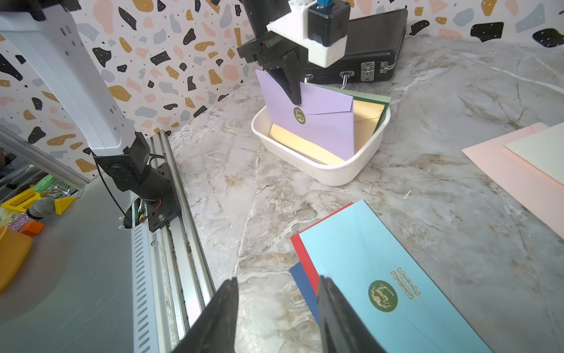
> If the gripper moved right, as seen from its wrist camera, would that carry it toward the lilac envelope?
Yes
> To move the green round seal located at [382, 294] off the picture by the shortest route, should it be slid left or right?
Right
> Which way should the wrist camera pan, right or left, to push the green round seal out of the image soonest?
Left
